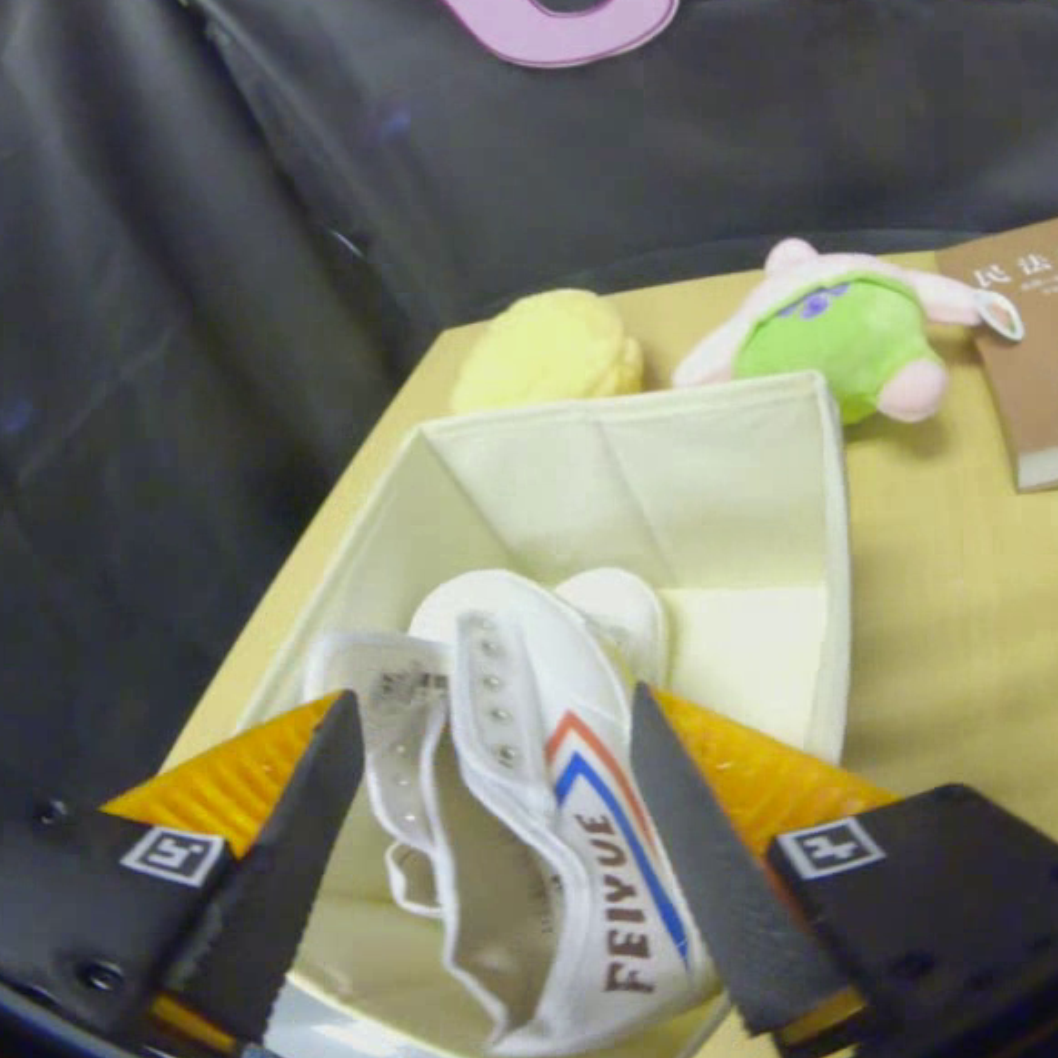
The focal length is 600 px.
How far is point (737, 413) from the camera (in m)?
0.213
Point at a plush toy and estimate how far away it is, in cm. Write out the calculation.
Location: (549, 355)
Edge pixels: (467, 355), (632, 337)
Span in pixels = sqrt((632 - 467)^2 + (355 - 337)^2) = 166 px
Real span ≈ 12.9 cm
Distance from the camera = focal length * real span / span in pixels = 600 * 12.9 / 166 = 46.6 cm
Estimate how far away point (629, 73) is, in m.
0.537
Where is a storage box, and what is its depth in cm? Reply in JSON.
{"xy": [680, 486], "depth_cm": 25.6}
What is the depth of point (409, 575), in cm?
26.2
